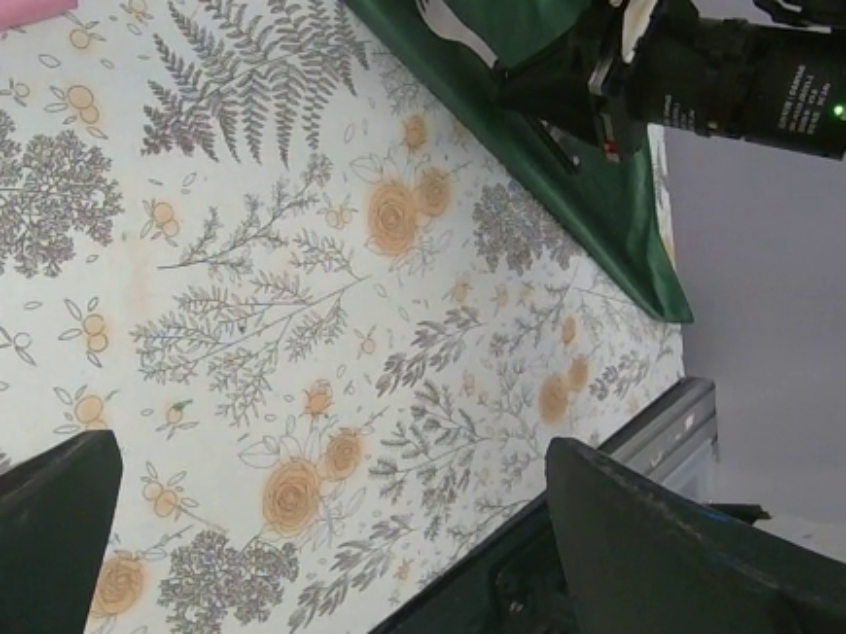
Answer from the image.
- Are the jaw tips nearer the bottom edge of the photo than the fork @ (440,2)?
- Yes
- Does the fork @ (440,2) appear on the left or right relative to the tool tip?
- Right!
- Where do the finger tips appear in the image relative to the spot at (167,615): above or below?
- Above
